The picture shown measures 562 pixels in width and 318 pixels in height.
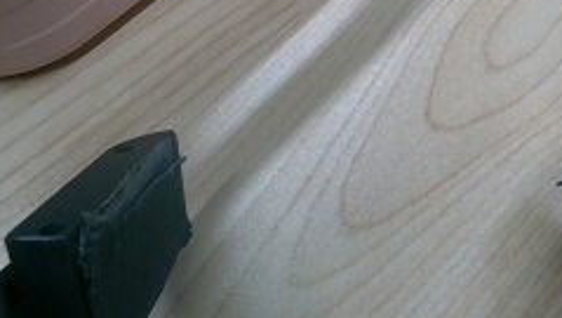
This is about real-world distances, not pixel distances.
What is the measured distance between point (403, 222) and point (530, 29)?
5.9 cm

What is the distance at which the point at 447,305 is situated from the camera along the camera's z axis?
9.2cm

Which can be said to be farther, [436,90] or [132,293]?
[436,90]

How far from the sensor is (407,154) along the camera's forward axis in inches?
4.20

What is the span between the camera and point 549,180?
10.1cm

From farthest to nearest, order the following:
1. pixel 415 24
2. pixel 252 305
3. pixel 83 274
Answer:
1. pixel 415 24
2. pixel 252 305
3. pixel 83 274

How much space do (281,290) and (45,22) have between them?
0.07 m

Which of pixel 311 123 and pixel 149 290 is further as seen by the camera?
pixel 311 123

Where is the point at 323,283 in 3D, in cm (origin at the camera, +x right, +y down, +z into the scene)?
(0.8, 2.4, 9.7)

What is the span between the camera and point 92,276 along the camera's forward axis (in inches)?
2.55

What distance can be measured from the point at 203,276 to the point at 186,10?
0.07m

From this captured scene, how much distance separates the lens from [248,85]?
0.389ft

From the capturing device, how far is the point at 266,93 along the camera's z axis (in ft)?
0.38

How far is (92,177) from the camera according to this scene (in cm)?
7.6

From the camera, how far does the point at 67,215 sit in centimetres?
6.7

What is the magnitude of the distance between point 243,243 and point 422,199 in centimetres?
3.7

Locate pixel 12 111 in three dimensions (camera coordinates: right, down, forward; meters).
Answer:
(-0.059, -0.010, 0.122)

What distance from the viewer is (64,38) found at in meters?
0.12

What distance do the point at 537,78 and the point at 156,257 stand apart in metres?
0.09

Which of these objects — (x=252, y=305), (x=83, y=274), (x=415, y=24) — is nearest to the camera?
(x=83, y=274)

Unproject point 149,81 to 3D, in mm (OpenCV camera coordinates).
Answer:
(-30, -18, 122)

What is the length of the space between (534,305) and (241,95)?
7.5 centimetres

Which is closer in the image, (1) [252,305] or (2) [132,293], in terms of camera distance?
(2) [132,293]
